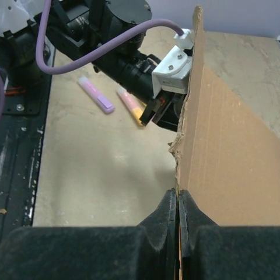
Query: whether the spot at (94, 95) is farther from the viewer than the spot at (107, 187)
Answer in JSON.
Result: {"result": true}
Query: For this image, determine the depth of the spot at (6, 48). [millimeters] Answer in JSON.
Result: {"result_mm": 495}
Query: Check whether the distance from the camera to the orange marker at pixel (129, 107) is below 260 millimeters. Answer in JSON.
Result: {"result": false}
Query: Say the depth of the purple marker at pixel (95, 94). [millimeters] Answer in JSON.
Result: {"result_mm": 611}
